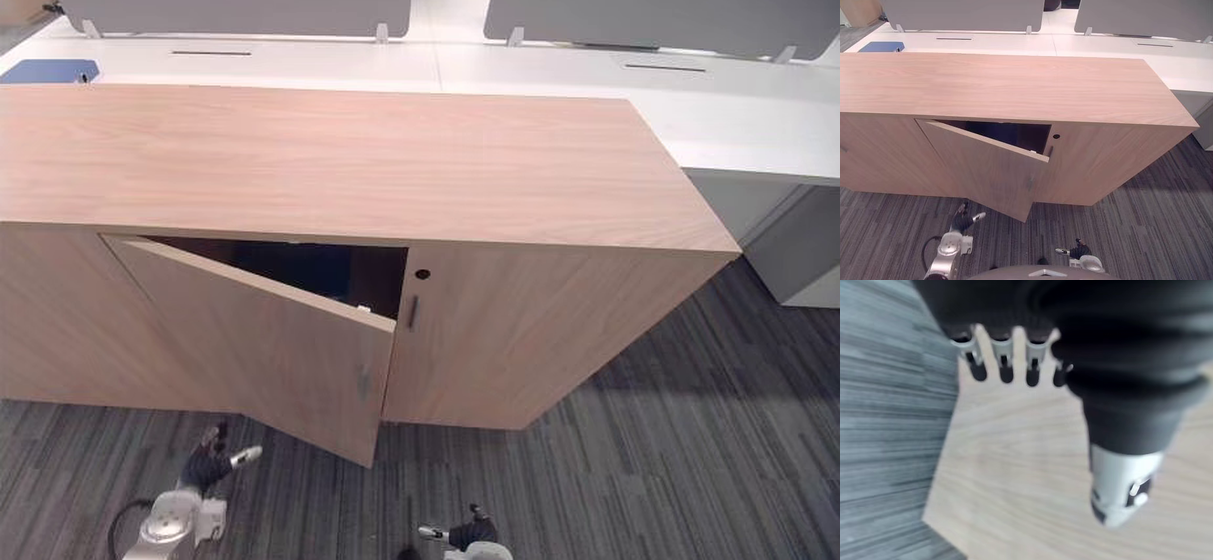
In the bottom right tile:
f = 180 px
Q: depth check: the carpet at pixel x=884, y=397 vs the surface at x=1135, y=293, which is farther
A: carpet at pixel x=884, y=397
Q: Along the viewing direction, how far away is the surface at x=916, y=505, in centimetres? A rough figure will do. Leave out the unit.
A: 54
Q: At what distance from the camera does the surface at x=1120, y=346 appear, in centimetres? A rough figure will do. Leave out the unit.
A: 5
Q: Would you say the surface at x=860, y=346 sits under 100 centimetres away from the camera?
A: yes
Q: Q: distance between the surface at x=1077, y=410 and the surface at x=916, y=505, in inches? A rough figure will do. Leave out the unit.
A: 22
